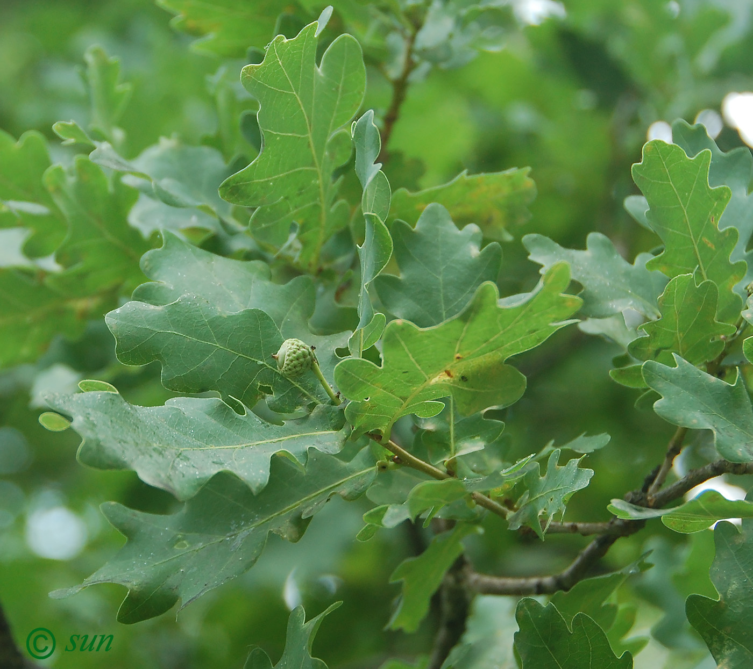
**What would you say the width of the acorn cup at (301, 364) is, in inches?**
Around 0.5 in across.

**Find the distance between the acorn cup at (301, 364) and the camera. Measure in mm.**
Roughly 341 mm from the viewpoint.

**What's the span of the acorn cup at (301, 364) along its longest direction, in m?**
My estimate is 0.023 m.

